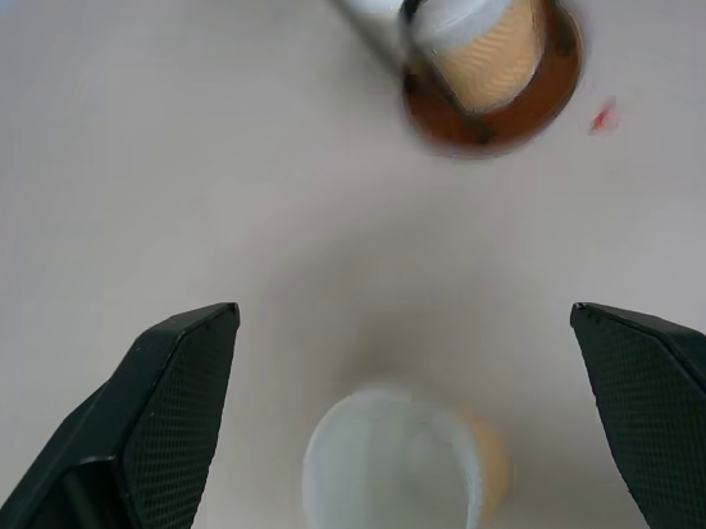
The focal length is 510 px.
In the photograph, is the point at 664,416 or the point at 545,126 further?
the point at 545,126

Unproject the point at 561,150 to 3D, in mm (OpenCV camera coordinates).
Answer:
(109, -60, 265)

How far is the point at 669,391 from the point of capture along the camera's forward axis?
0.072 metres

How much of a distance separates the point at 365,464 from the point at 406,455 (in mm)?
32

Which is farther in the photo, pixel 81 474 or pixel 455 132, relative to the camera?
pixel 455 132

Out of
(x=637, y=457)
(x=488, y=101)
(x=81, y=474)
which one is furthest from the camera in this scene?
(x=488, y=101)

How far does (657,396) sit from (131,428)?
7.4 centimetres

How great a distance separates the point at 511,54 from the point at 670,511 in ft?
0.697

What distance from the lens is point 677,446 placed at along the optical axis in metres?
0.070

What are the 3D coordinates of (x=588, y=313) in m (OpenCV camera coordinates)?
(0.046, 0.010, 0.099)

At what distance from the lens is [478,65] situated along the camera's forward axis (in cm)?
23.2

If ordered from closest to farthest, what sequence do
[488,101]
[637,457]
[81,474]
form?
[81,474] < [637,457] < [488,101]

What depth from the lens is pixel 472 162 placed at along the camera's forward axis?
0.288 metres

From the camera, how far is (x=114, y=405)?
0.062 m

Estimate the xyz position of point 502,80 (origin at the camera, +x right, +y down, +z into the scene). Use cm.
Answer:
(7.3, -9.0, 24.7)

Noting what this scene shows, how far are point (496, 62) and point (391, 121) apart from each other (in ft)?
0.308

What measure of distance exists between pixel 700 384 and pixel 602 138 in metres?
0.221

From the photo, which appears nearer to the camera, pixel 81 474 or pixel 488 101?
pixel 81 474

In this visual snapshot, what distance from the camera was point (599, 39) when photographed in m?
0.266

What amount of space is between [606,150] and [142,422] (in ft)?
0.845

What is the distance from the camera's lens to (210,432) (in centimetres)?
8.4

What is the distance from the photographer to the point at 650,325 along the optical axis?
80 mm

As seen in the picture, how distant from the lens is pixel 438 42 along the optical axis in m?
0.214
